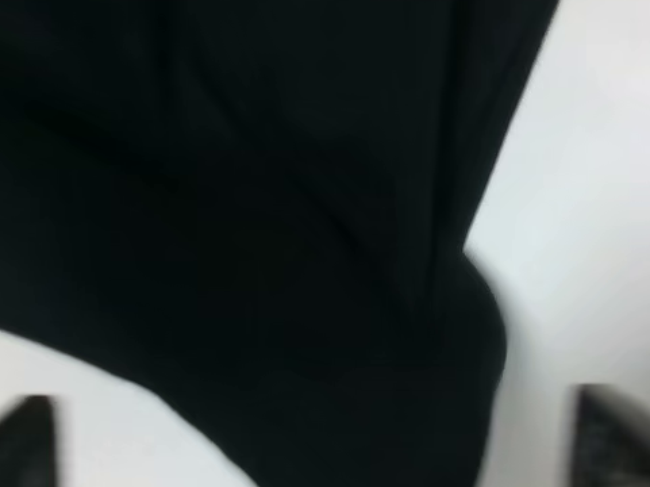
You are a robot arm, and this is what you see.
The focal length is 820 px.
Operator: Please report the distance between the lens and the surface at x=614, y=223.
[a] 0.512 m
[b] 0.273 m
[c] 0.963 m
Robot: [b] 0.273 m
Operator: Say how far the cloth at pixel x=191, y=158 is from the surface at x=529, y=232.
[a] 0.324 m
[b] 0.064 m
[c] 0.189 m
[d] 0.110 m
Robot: [d] 0.110 m
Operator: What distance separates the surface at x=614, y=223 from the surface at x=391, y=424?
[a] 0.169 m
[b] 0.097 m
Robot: [b] 0.097 m
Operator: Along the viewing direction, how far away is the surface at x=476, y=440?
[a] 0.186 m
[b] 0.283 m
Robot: [b] 0.283 m
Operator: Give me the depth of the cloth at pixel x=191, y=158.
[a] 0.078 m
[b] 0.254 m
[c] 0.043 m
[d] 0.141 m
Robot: [b] 0.254 m
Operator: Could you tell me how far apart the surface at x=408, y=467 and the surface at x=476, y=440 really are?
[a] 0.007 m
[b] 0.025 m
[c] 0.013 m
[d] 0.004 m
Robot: [b] 0.025 m
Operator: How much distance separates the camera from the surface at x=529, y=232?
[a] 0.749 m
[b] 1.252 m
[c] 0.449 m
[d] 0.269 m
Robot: [d] 0.269 m
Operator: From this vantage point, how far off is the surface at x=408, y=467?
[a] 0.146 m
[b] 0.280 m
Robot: [b] 0.280 m
